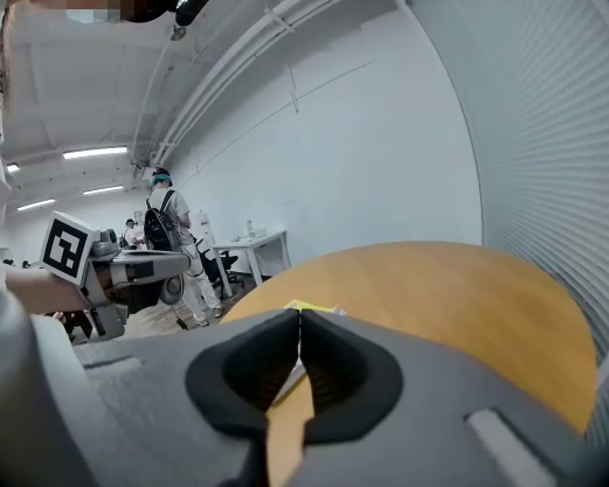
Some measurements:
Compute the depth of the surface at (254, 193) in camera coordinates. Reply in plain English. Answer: It's roughly 7.7 feet from the lens.
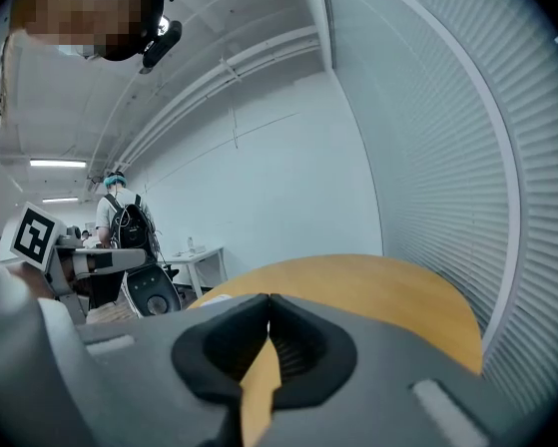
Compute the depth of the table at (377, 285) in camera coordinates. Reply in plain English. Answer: It's roughly 1.6 feet from the lens.
